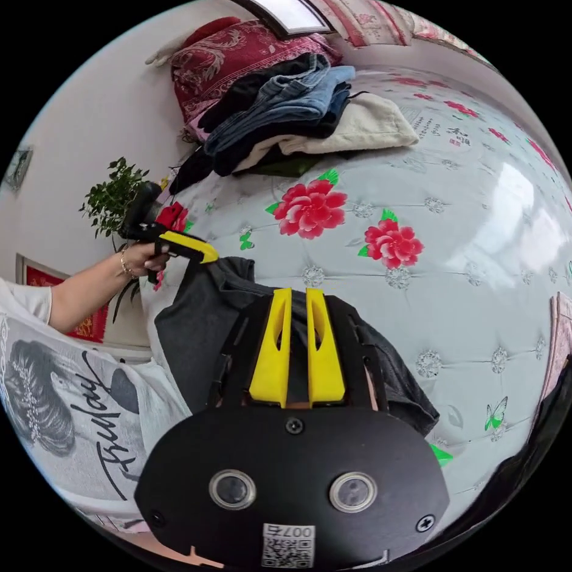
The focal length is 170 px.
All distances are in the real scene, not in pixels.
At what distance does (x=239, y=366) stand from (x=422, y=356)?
0.666 ft

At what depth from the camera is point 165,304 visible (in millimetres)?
426

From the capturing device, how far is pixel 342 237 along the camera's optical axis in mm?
245

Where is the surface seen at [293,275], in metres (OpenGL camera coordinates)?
(0.011, 0.016, -0.262)

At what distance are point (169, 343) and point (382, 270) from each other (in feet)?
1.578

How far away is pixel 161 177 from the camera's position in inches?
35.91

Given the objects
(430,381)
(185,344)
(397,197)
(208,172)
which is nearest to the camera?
(430,381)

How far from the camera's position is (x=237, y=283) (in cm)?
29.2

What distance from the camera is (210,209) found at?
1.499 feet

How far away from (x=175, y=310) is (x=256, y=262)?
10.07 inches

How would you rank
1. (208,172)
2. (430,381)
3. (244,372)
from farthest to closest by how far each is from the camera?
1. (208,172)
2. (430,381)
3. (244,372)

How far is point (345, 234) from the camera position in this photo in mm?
244

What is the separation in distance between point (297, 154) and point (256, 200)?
0.468ft

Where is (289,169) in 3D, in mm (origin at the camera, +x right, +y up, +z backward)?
(7, 259, -331)

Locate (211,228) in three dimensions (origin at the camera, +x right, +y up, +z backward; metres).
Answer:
(-0.199, 0.153, -0.417)

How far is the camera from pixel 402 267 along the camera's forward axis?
193mm

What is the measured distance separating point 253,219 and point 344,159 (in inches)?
9.33

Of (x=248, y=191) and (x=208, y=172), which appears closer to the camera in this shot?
(x=248, y=191)

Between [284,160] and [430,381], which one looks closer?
[430,381]

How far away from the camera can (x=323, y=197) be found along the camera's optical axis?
28.4 centimetres

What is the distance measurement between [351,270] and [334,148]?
25.3cm

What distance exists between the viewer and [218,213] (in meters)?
0.426

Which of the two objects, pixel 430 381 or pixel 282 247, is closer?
pixel 430 381
